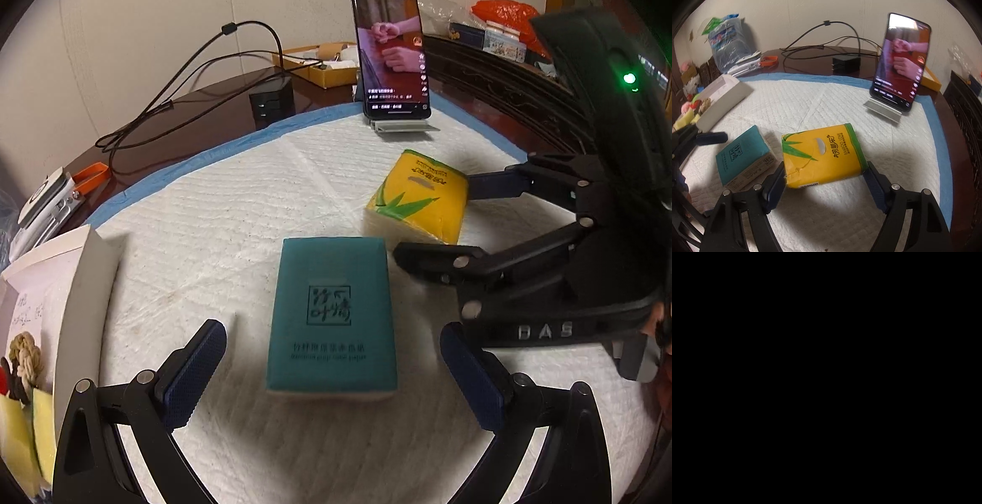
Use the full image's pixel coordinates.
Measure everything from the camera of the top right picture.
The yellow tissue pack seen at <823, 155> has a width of 7.0 cm.
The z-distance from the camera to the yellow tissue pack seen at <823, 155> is 10.2 cm.
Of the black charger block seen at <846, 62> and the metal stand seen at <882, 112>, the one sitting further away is the black charger block.
